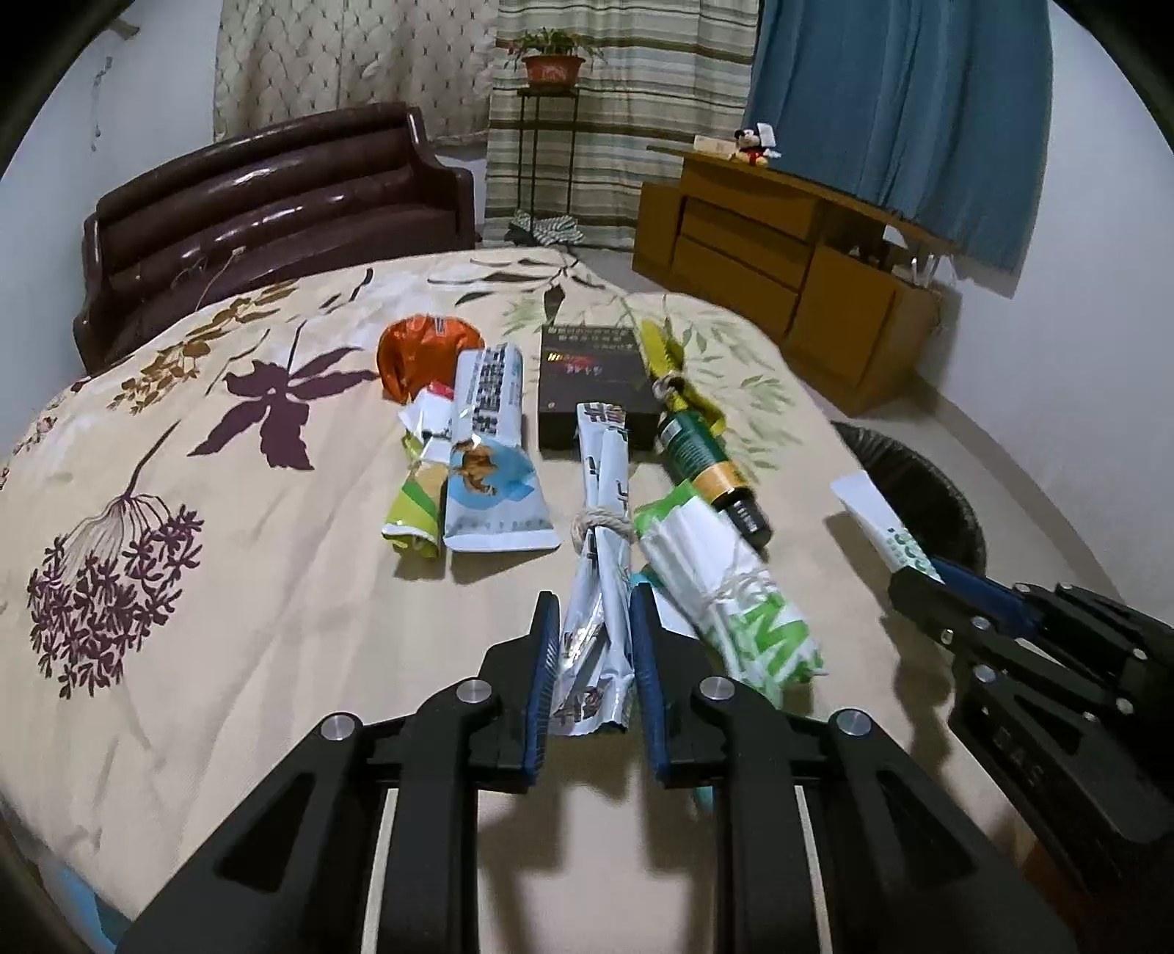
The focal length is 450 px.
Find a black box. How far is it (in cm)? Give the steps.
Position in the image: (588, 362)
Opposite edges: (538, 388), (651, 388)
Apparent span = 651 - 538 = 113 px
Actual span ≈ 5.2 cm
Depth = focal length · actual span / apparent span = 450 · 5.2 / 113 = 20.7 cm
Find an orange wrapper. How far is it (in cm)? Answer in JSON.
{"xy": [417, 352], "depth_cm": 20.6}
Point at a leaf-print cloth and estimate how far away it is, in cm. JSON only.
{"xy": [295, 617], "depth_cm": 13.1}
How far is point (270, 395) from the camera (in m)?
0.216
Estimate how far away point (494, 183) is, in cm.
204.6
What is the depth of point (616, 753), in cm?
11.6
